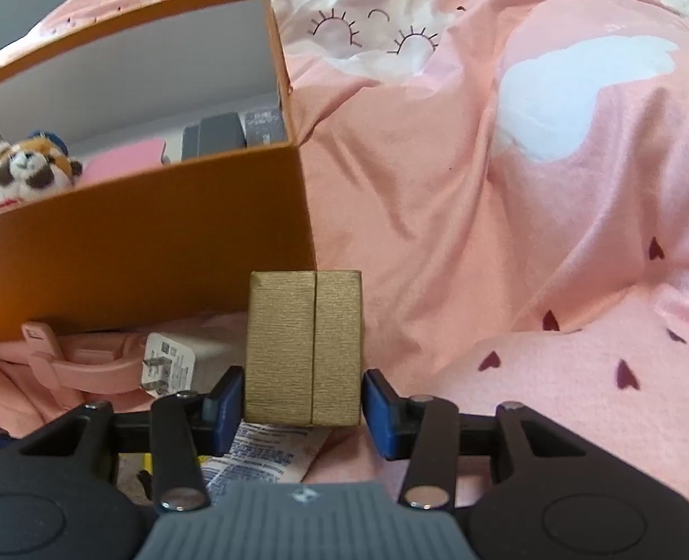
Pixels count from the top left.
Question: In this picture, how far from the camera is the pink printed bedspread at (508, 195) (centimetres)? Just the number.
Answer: 24.4

